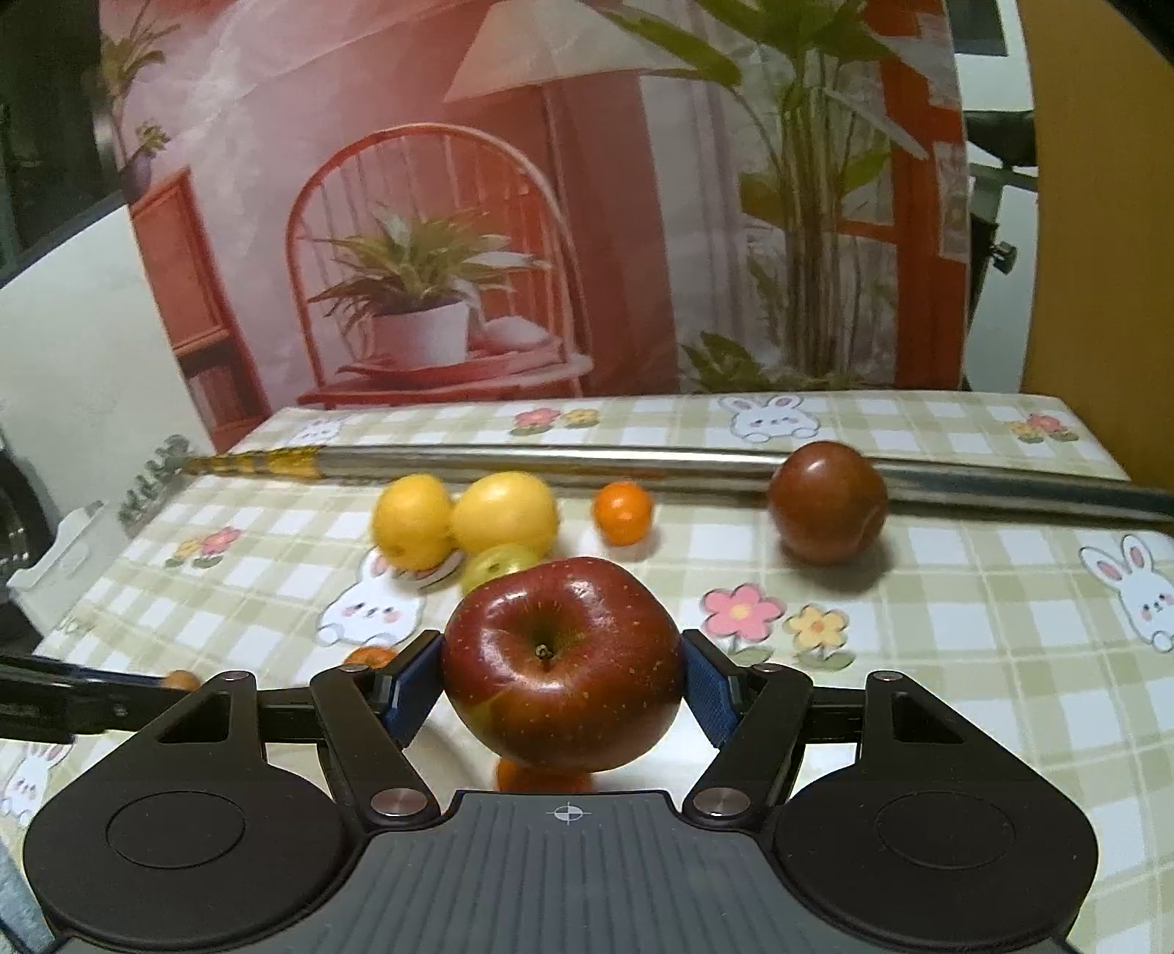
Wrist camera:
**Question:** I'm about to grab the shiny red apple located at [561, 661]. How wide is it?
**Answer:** 5.4 cm.

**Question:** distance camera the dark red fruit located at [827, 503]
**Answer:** 24.8 cm.

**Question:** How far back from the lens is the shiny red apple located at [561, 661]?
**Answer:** 11.7 cm.

